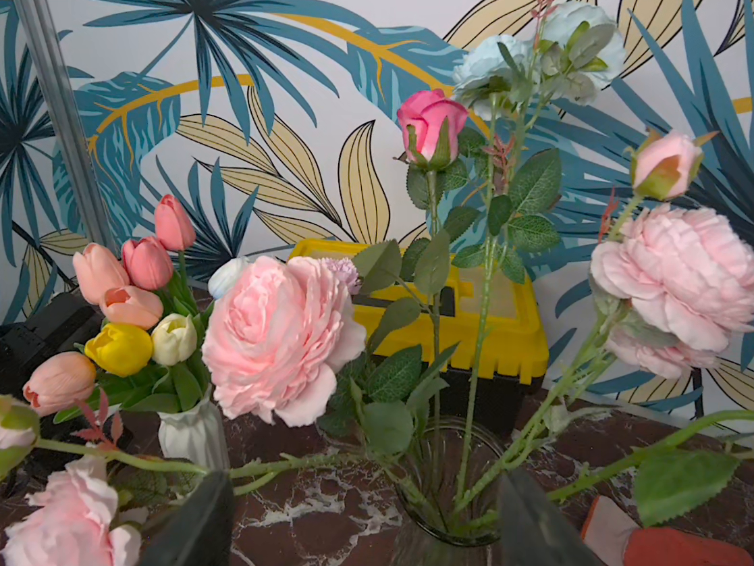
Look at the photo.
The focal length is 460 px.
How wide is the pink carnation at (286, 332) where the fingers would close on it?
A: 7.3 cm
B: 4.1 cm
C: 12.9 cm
A
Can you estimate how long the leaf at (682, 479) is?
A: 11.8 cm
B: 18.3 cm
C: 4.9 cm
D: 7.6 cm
C
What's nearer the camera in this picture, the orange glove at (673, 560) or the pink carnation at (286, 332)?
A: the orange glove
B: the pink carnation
B
